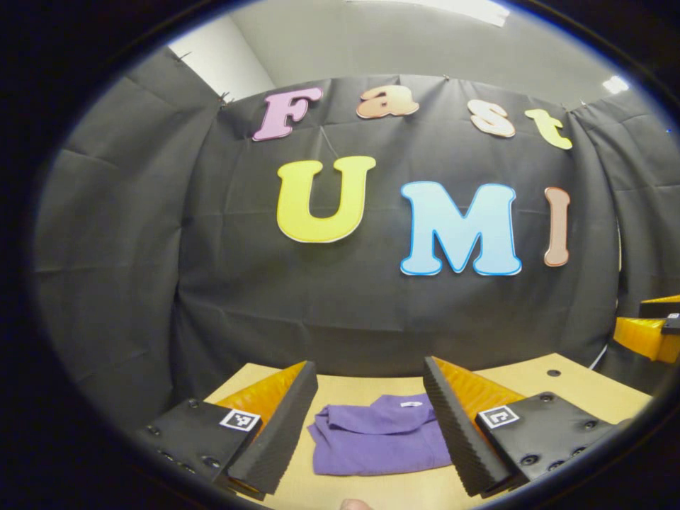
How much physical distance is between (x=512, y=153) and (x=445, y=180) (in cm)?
35.2

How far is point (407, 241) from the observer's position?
66.3cm

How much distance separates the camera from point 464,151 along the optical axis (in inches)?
25.74

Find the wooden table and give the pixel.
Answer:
(554, 382)

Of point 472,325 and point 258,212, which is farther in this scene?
point 258,212

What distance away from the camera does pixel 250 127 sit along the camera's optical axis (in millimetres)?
898

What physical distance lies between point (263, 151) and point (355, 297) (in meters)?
0.774

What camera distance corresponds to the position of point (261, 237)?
0.774m

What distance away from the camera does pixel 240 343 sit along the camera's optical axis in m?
0.741

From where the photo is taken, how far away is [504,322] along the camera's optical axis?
55.5 cm

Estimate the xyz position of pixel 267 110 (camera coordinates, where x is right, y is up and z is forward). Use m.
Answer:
(-0.404, 0.837, 0.906)

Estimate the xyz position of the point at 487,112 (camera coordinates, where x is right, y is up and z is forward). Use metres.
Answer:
(0.613, 0.724, 0.644)

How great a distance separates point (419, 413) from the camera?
370mm

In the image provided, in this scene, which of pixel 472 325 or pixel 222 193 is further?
pixel 222 193

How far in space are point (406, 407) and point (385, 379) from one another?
0.642 ft

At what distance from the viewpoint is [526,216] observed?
1.856 ft

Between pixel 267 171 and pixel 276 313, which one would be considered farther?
pixel 267 171

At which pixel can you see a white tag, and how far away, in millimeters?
[411, 403], 436 millimeters

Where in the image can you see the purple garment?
[376, 435]

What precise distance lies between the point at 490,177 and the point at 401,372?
0.813 m
